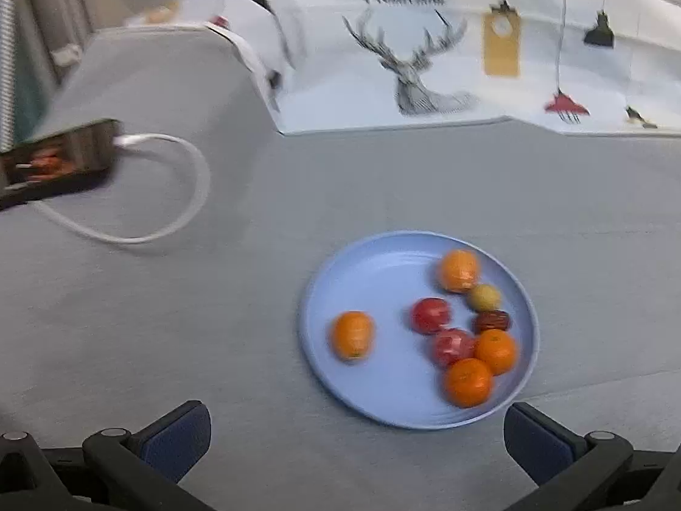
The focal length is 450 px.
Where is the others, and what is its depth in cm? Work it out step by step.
Pixel: (470, 380)
Edges: (443, 387), (492, 380)
Size in pixels = sqrt((492 - 443)^2 + (387 - 380)^2) = 49 px
Real size: about 3.8 cm
Depth = focal length * real size / size in pixels = 450 * 3.8 / 49 = 34.9 cm
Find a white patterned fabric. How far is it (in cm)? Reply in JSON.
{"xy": [496, 91], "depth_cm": 61.8}
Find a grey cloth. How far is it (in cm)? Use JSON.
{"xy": [70, 329], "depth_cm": 23.1}
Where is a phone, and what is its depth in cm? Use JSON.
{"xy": [39, 170], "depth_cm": 26.2}
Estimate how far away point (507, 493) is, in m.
0.298
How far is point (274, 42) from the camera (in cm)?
55.6
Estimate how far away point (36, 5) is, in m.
0.521
